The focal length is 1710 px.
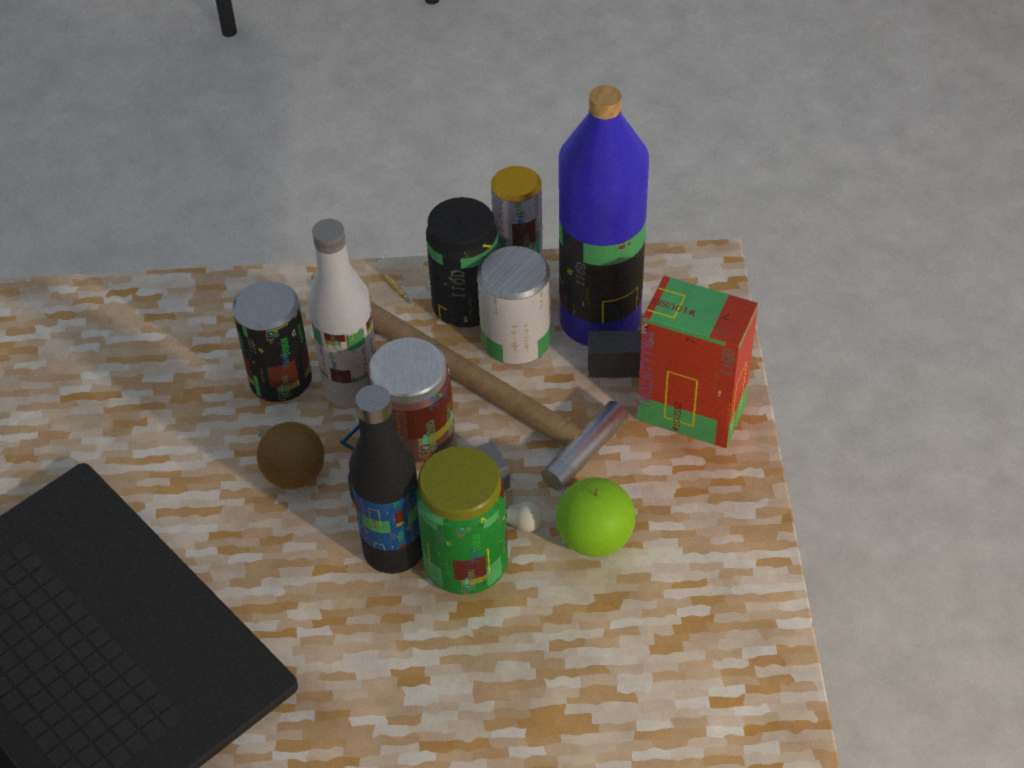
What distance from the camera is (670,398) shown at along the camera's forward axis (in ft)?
5.567

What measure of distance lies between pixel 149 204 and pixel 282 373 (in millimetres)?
1224

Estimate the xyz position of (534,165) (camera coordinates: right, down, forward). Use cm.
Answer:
(3.8, -37.1, 289.9)

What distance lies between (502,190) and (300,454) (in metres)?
0.352

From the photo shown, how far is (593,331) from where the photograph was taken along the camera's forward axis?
177.0 centimetres

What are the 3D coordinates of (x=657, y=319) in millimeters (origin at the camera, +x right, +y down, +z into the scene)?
(138, -61, 1620)

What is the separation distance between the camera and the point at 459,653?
1.579 meters

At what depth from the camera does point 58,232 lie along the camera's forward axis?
2826mm

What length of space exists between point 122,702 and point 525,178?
2.186 feet

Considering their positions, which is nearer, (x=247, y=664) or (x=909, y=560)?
(x=247, y=664)

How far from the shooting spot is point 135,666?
61.59 inches

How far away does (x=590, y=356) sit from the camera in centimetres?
175.6

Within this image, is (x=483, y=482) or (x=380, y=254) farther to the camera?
(x=380, y=254)

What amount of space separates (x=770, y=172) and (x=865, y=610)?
0.861 meters

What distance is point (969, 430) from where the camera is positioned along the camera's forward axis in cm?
251.9

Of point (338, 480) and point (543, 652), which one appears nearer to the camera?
point (543, 652)

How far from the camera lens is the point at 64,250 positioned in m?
2.799
